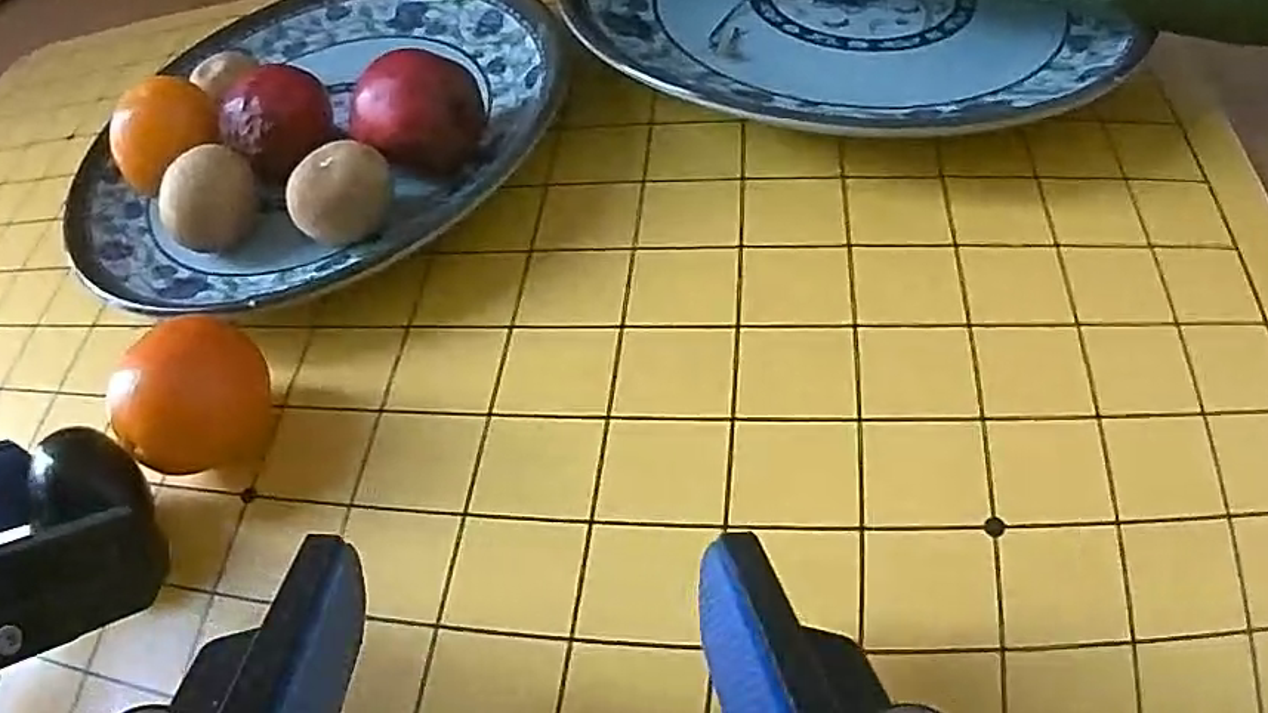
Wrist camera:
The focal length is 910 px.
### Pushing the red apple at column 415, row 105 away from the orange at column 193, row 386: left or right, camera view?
right

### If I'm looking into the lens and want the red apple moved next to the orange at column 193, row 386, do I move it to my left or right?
right

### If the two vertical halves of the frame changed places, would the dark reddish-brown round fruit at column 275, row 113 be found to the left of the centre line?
no

